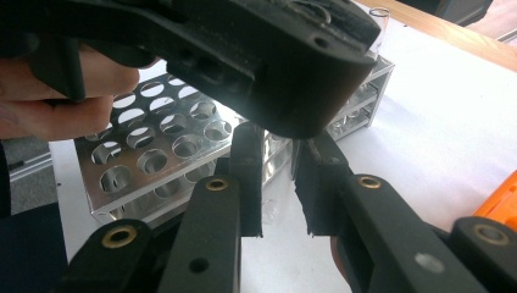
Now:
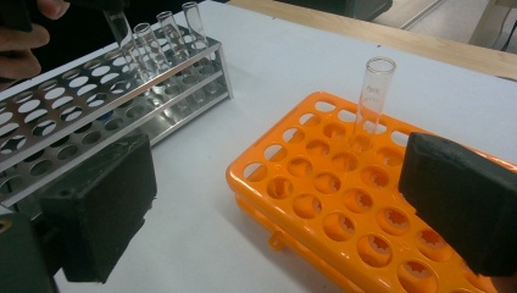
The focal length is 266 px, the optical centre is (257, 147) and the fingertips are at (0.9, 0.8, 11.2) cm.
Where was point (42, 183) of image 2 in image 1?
[178, 203]
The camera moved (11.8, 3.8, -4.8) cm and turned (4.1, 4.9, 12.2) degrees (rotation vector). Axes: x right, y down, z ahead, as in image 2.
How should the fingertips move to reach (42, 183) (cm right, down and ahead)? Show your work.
Match in image 1: (178, 203)
Lens distortion: small
Corrected for the turn = (178, 203) rotated by (-4.1, -4.9, -12.2) degrees = (167, 244)
Disparity in x = 167 - 42 = 125 px
Pixels from centre = 167 - 257 = -90 px
Depth = (focal length * move right - pixels from centre * move ahead) / disparity = (266 * 11.8 - (-90) * (-4.8)) / 125 = (3138.8 - 432) / 125 = 2706.8 / 125 = 21.7 cm
Right of the camera ~ -17.8 cm
Down from the camera ~ 3.0 cm
From the fingertips = (right, down, depth) - fingertips = (-17.8, 3.0, 21.7) - (0.9, 0.8, 11.2) = (-18.7, 2.2, 10.5) cm
Is that point where the fingertips would close? no
